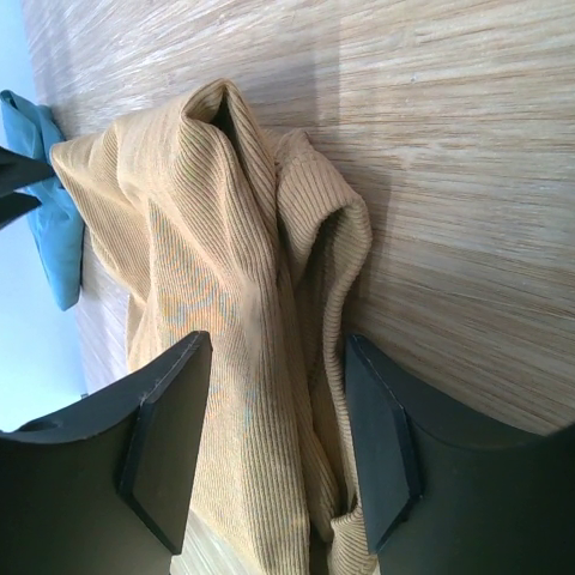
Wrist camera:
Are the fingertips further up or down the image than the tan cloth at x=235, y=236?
down
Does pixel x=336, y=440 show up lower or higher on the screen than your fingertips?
lower
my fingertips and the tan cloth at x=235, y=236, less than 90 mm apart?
yep
